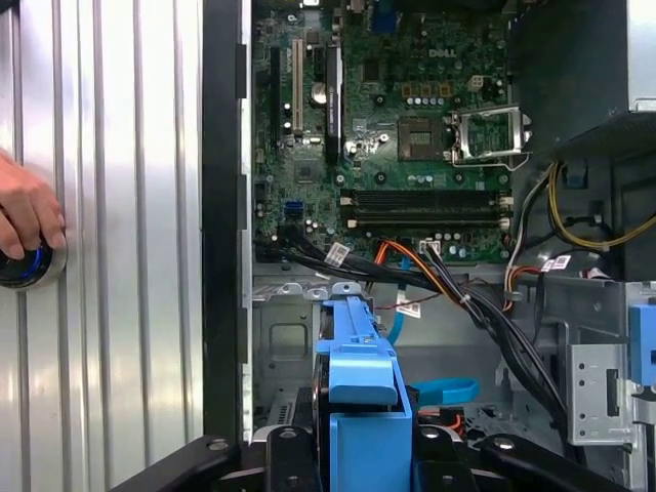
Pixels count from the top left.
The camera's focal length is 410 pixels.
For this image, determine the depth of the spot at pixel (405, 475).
10.5 centimeters.
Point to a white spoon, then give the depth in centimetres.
Not visible.
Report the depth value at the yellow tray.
Yellow tray not found.
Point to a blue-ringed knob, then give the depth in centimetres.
(22, 265), 36.0 centimeters
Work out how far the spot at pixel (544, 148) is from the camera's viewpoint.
34.2 centimeters.
